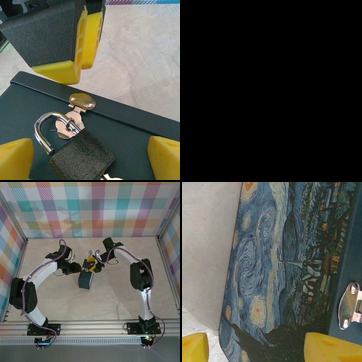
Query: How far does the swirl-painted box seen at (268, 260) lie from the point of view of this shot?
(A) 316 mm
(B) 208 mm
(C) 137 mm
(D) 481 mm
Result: C
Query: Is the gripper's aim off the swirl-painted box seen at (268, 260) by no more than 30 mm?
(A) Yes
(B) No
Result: A
